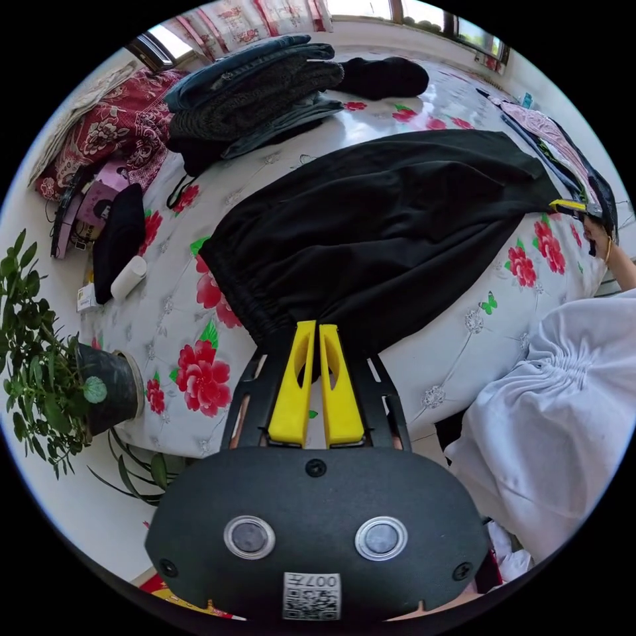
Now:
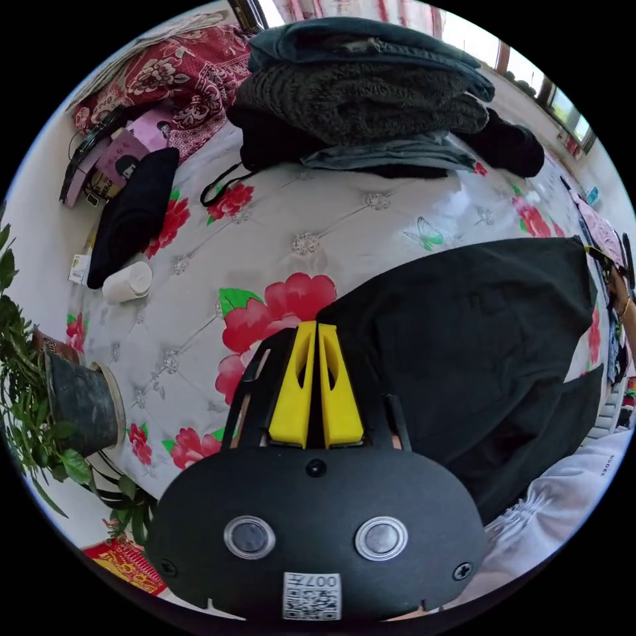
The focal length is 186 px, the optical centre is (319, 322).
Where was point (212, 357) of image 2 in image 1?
[193, 283]
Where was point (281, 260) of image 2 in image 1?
[221, 213]
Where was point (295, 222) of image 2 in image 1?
[226, 191]
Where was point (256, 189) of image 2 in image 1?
[200, 185]
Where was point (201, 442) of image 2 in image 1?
[193, 351]
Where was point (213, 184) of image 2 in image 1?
[172, 194]
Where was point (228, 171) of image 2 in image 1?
[180, 182]
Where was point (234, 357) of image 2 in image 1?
[205, 275]
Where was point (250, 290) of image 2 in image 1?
[207, 235]
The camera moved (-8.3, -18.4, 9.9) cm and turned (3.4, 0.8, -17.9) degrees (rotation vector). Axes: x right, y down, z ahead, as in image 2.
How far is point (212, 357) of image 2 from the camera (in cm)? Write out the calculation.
Match in image 1: (193, 283)
Lens distortion: too large to triangulate
Depth ≈ 22.9 cm
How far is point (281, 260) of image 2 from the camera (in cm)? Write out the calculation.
Match in image 1: (221, 213)
Lens distortion: too large to triangulate
Depth ≈ 23.9 cm
